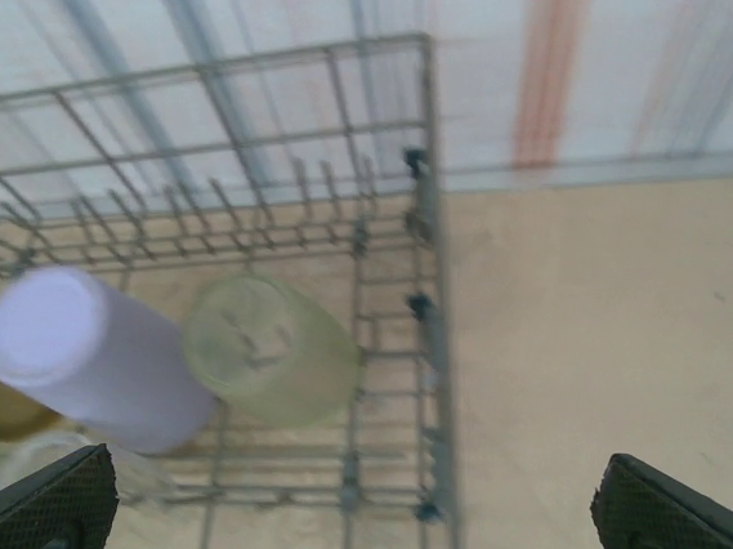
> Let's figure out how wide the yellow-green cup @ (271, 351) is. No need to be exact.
64 mm.
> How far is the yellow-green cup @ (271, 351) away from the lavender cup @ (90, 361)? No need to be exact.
81 mm.
